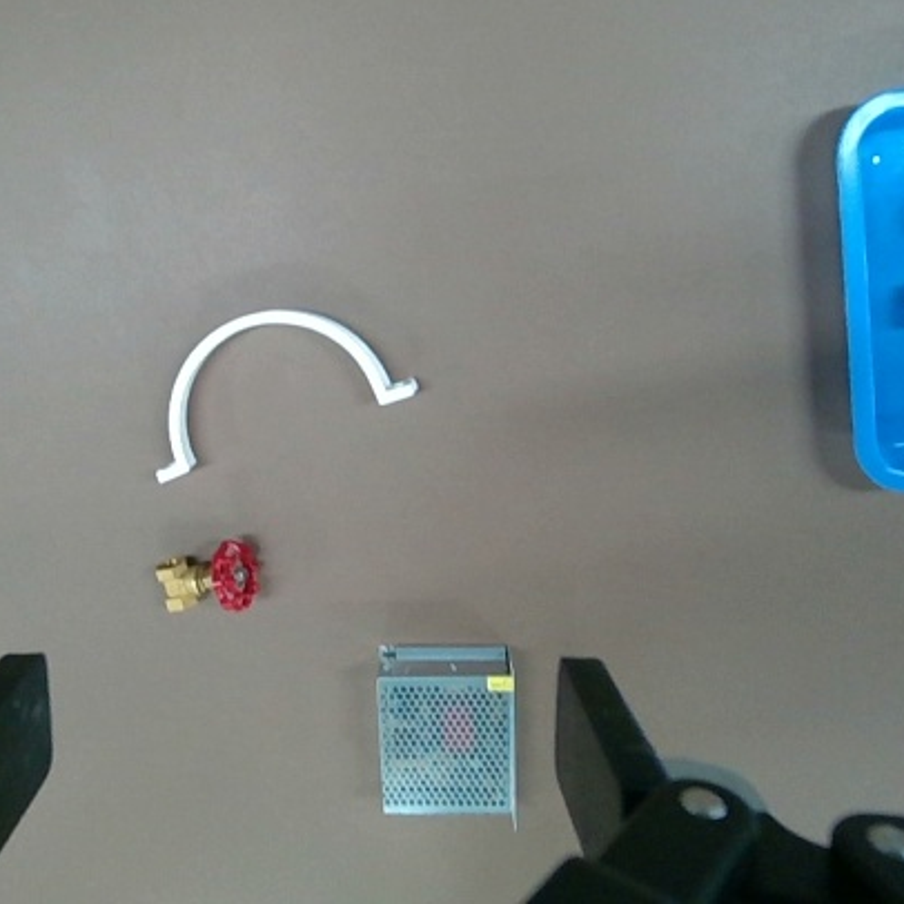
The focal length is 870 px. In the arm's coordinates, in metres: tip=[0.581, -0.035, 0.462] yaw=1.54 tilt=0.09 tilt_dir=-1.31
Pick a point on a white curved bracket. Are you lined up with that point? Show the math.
White curved bracket: at (386, 390)
Going straight down, the gripper lands at: (397, 395)
Gap right in the image ≈ -0.007 m
Gap up in the image ≈ 0.003 m
Image right, in the arm's axes = (cos(yaw), sin(yaw)) = (cos(1.54), sin(1.54)) = (0.031, 1.000)
Image up, in the arm's axes = (-sin(yaw), cos(yaw)) = (-1.000, 0.031)
Move = gap right · image right + gap up · image up = -0.007 · (0.031, 1.000) + 0.003 · (-1.000, 0.031) = (-0.003, -0.007) m
Target = tip + move = (0.581, -0.035) + (-0.003, -0.007) = (0.578, -0.042) m
Distance to move = √((-0.003)² + (-0.007)²) = 0.008 m
Lined up (within 0.02 m)? 0.008 < 0.02, so yes
